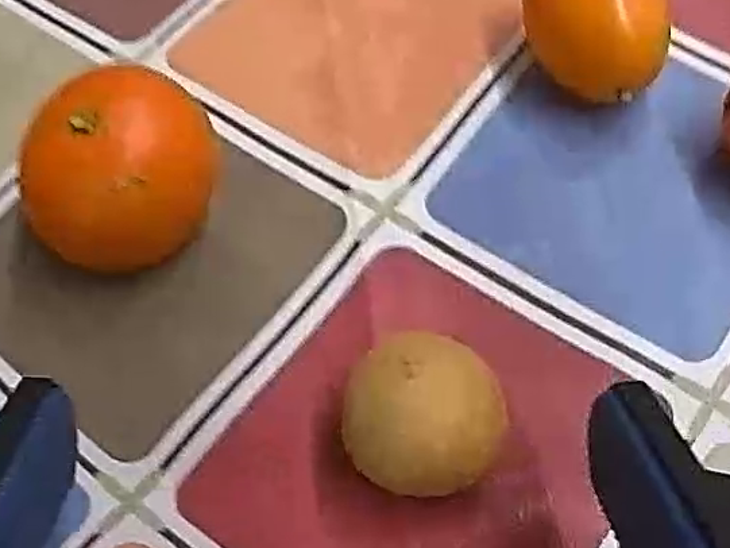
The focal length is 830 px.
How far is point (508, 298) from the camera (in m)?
0.157
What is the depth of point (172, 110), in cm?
15.7
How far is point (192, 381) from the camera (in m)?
0.154
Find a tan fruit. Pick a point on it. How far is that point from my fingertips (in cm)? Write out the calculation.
Where the fingertips would meet: pixel (327, 391), depth ≈ 13.1 cm
Tan fruit: pixel (424, 413), depth ≈ 12.6 cm
Ahead = object depth - fingertip depth = 12.6 - 13.1 = -0.5 cm
Right of the fingertips ≈ 1.5 cm
Down from the fingertips ≈ 0.2 cm
Total distance = √(ahead² + right² + down²) = √((-0.5)² + 1.5² + 0.2²) = 1.6 cm
